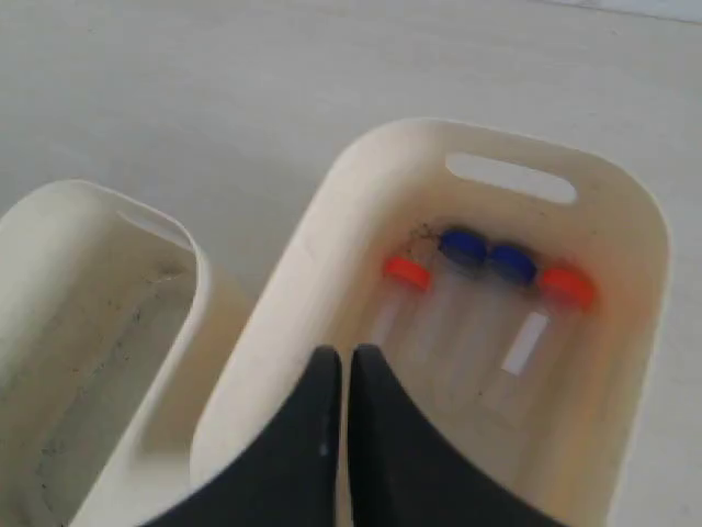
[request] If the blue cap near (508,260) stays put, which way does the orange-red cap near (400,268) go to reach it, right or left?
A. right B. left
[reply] A. right
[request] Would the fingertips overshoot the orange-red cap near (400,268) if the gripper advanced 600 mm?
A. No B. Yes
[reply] B. Yes
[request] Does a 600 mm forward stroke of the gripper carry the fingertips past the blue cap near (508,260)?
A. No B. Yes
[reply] B. Yes
